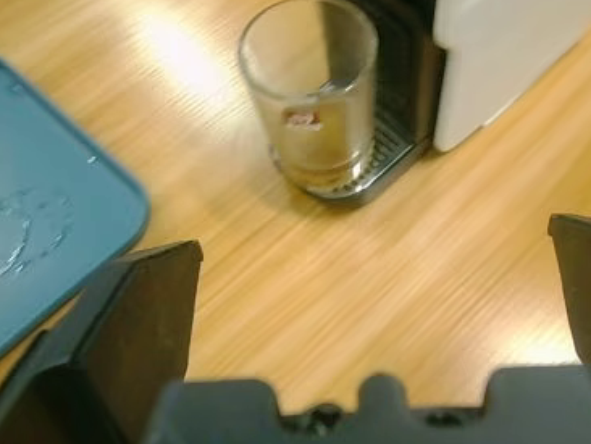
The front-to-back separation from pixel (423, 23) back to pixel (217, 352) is 57 millimetres.
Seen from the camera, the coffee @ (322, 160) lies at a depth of 291 millimetres.
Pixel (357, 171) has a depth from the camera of 316 millimetres.
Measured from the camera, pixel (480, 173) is 335 millimetres away.
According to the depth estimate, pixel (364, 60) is 274 millimetres from the camera.
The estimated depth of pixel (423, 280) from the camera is 302 millimetres.
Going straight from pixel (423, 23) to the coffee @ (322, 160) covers 92 millimetres.
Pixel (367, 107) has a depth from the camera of 274 millimetres.
